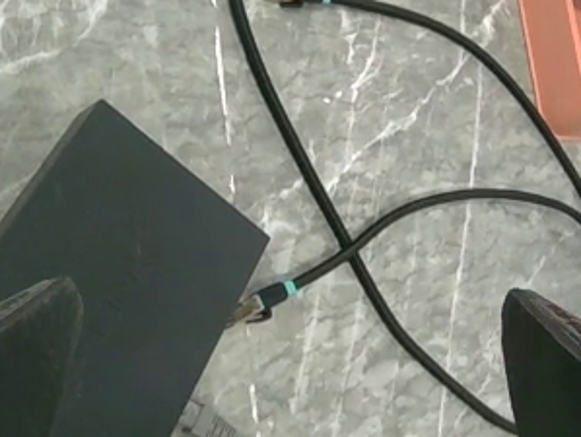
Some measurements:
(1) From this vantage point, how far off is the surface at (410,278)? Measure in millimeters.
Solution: ~441 millimeters.
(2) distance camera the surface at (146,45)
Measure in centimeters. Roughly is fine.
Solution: ~36 centimeters.
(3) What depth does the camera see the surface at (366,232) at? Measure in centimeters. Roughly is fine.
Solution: ~42 centimeters.
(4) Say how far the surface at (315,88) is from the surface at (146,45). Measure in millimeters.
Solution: ~102 millimeters.
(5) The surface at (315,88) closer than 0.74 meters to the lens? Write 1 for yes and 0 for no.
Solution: 1
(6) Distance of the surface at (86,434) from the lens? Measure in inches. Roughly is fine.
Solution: ~11 inches.
